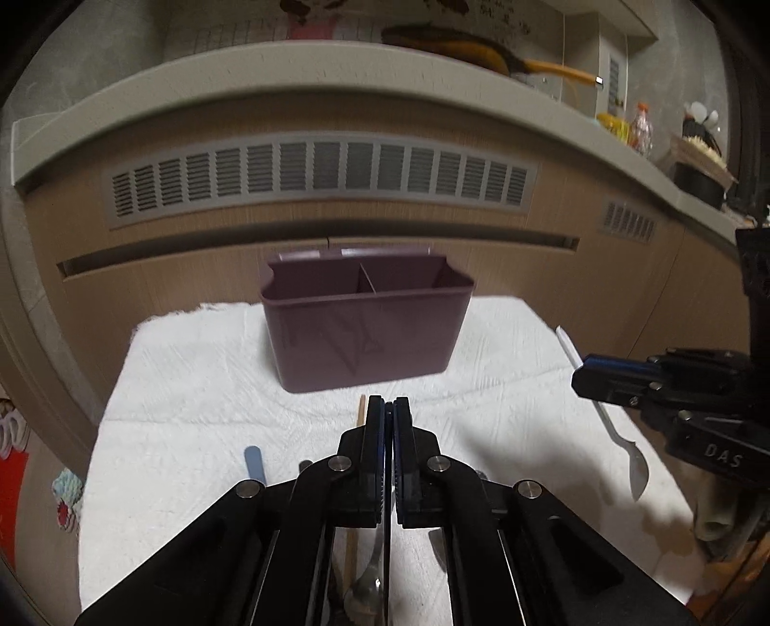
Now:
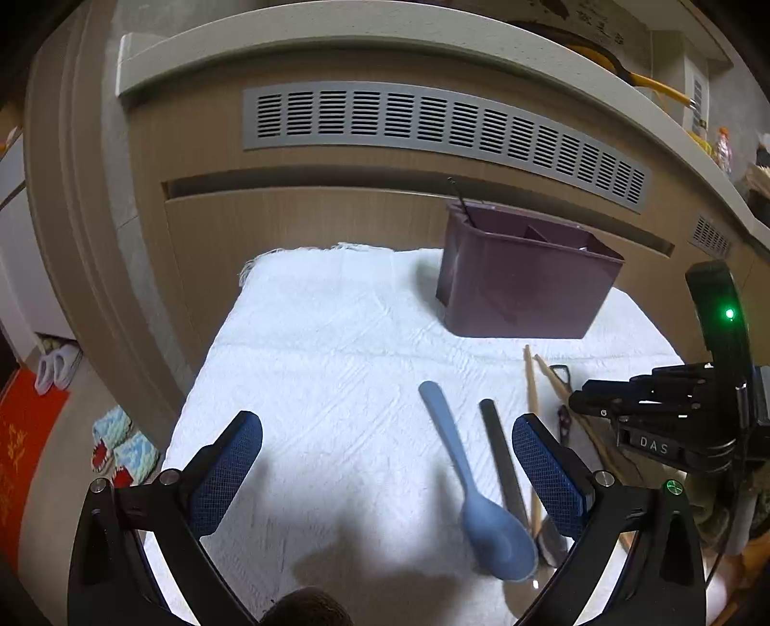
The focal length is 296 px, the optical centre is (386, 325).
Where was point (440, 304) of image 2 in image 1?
[281, 359]
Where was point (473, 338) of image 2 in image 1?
[307, 393]
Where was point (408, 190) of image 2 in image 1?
[253, 243]
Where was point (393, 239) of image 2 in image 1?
[248, 292]
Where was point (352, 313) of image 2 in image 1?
[201, 380]
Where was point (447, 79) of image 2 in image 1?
[272, 121]
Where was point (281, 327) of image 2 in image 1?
[146, 400]
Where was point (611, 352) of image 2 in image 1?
[480, 382]
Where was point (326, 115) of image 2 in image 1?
[167, 186]
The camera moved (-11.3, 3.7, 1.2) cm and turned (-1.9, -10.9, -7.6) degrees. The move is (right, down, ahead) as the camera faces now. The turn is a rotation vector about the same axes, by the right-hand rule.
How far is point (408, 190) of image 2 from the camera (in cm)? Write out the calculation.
Same point in image 1: (253, 243)
Lens distortion: too large to triangulate
Depth by eye: about 34.1 cm
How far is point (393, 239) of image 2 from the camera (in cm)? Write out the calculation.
Same point in image 1: (248, 292)
Lens distortion: too large to triangulate
Depth by eye: about 37.3 cm
